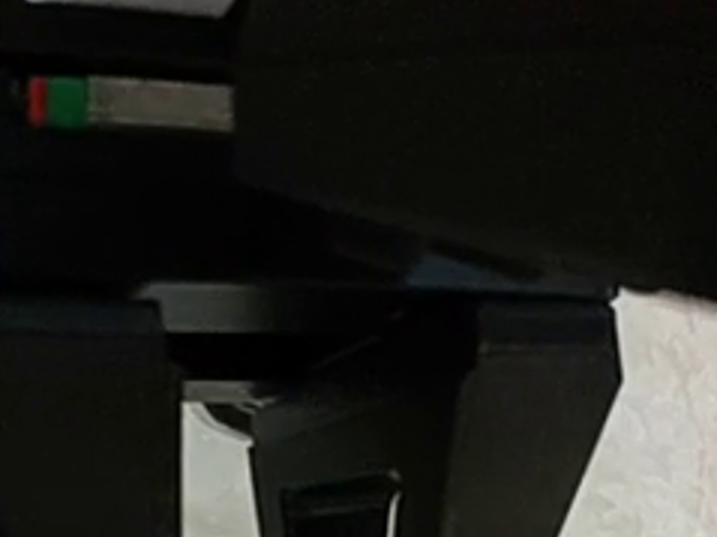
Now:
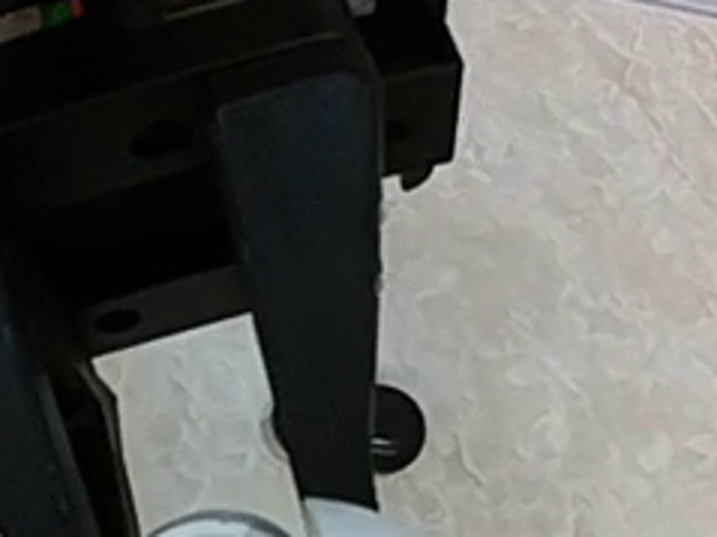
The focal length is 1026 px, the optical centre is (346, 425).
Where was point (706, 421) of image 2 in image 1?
[623, 471]
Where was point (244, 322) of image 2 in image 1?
hidden
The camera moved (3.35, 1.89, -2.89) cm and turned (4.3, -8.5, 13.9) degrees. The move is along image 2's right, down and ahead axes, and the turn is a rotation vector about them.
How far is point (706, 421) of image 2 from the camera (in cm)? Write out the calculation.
Same point in image 1: (623, 471)
Lens distortion: too large to triangulate
Depth by eye: about 51.1 cm
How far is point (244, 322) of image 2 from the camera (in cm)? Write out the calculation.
Same point in image 1: hidden, so can't triangulate
Depth by eye: about 46.1 cm
